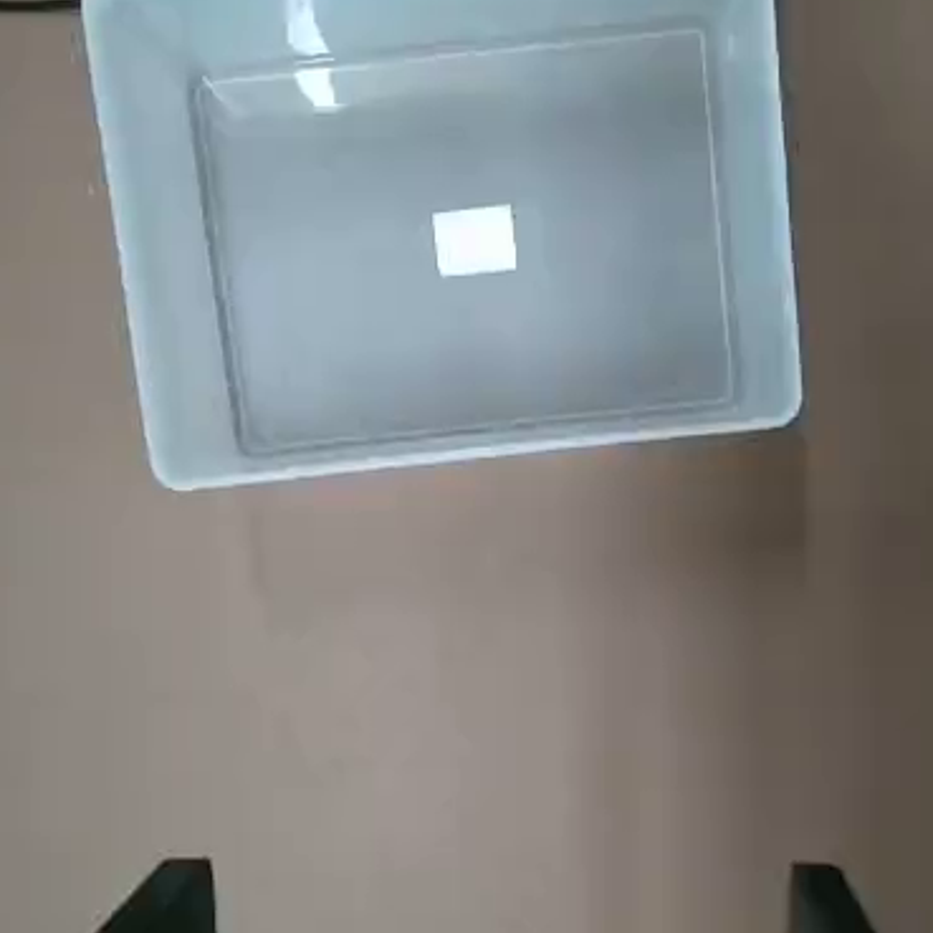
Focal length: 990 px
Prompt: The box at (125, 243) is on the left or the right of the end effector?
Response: Going by the photo, left.

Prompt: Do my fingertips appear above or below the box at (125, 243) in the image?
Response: The fingertips appear below the box at (125, 243) in the image.

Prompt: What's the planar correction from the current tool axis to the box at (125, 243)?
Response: It's 0.208 m left and 0.162 m up.

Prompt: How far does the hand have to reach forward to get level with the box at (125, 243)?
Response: 0.334 m.

